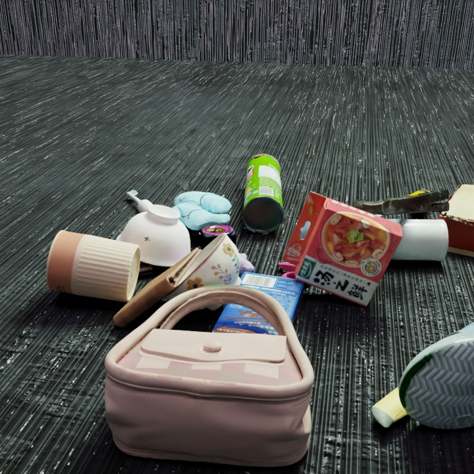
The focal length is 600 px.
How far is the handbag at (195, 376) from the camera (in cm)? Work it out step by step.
Opposite edges: (105, 376), (314, 376)
Physical size across the view ≈ 21.7 cm
Apparent size = 314 - 105 = 209 px
Depth = focal length · physical size / apparent size = 600 · 21.7 / 209 = 62.3 cm
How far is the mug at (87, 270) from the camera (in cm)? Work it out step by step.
Opposite edges: (47, 258), (138, 274)
Physical size across the view ≈ 12.5 cm
Apparent size = √((138 - 47)² + (274 - 258)²) = 92 px
Depth = focal length · physical size / apparent size = 600 · 12.5 / 92 = 81.5 cm
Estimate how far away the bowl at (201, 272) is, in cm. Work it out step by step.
Opposite edges: (166, 297), (239, 281)
Physical size across the view ≈ 9.7 cm
Apparent size = √((239 - 166)² + (297 - 281)²) = 75 px
Depth = focal length · physical size / apparent size = 600 · 9.7 / 75 = 77.6 cm
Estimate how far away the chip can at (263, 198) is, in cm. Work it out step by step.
Opposite edges: (263, 153), (263, 233)
Physical size across the view ≈ 14.5 cm
Apparent size = 233 - 153 = 80 px
Depth = focal length · physical size / apparent size = 600 · 14.5 / 80 = 108.8 cm
